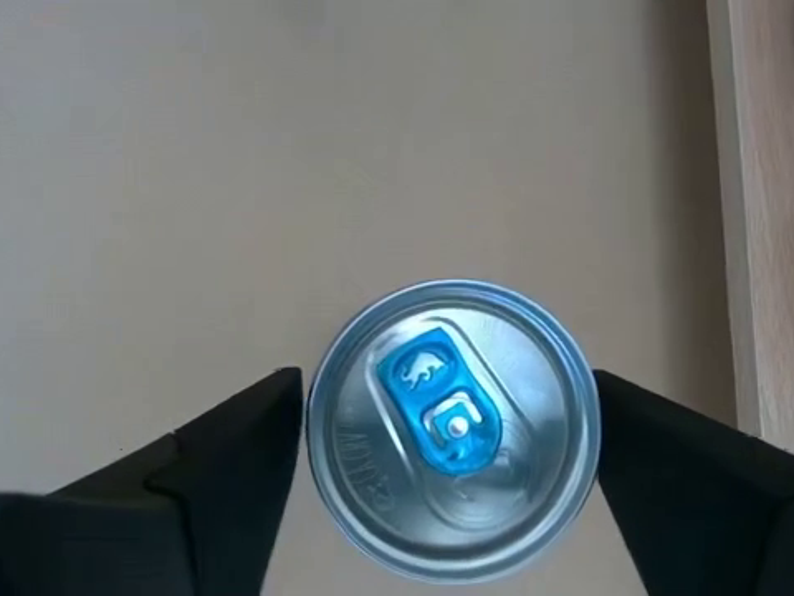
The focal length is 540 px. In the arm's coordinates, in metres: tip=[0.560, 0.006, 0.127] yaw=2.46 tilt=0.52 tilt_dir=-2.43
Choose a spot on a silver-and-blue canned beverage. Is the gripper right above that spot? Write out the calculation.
Silver-and-blue canned beverage: at (455, 408)
Going straight down, the gripper lands at: (446, 391)
Error right in the image ≈ -0.002 m
Error up in the image ≈ -0.003 m
Image right, in the arm's axes = (cos(yaw), sin(yaw)) = (cos(2.46), sin(2.46)) = (-0.777, 0.630)
Image up, in the arm's axes = (-sin(yaw), cos(yaw)) = (-0.630, -0.777)
Move = error right × image right + error up × image up = -0.002 × (-0.777, 0.630) + (-0.003) × (-0.630, -0.777) = (0.003, 0.001) m
New position = tip + move = (0.560, 0.006) + (0.003, 0.001) = (0.563, 0.007) m
Length of the move = √(0.003² + 0.001²) = 0.003 m
Lined up (within 0.02 m)? 0.003 < 0.02, so yes
